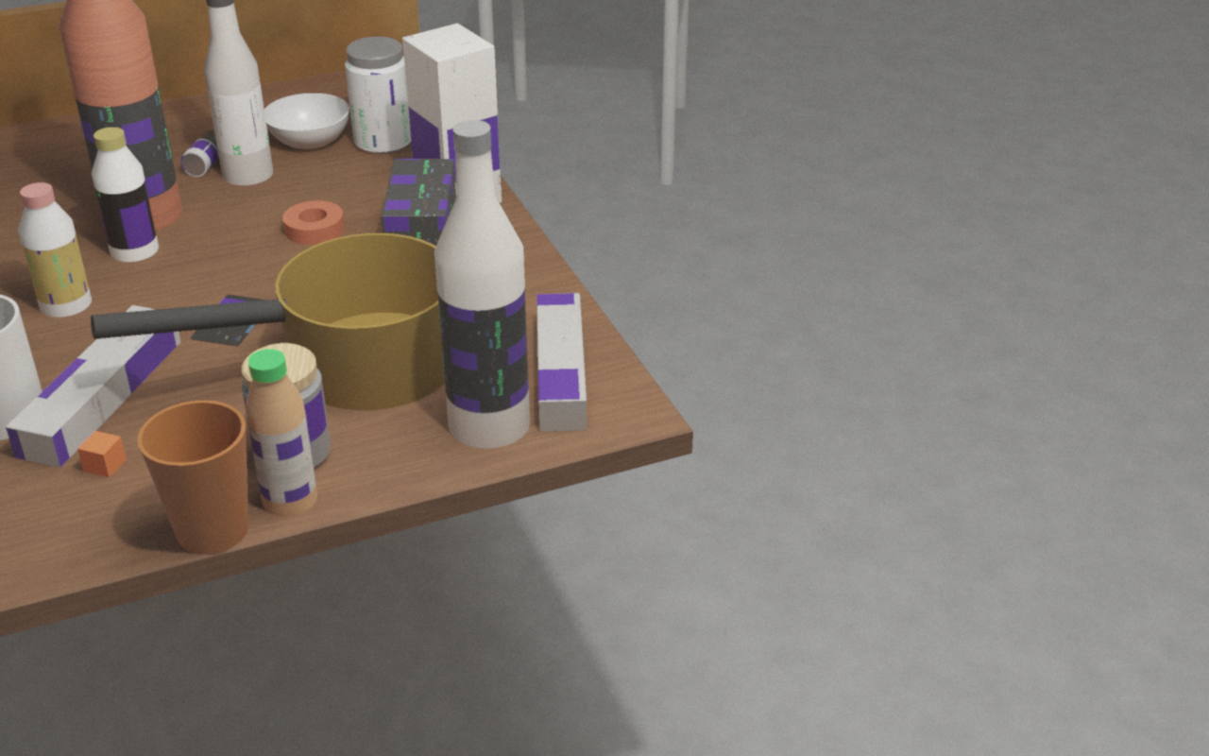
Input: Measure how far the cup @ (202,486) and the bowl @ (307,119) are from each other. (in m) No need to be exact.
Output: 0.8
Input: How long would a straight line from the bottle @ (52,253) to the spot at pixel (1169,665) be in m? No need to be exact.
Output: 1.5
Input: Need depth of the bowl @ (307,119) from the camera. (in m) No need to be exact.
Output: 1.8
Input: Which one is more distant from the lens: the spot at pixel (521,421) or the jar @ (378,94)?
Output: jar @ (378,94)
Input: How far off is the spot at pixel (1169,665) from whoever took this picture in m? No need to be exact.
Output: 2.0
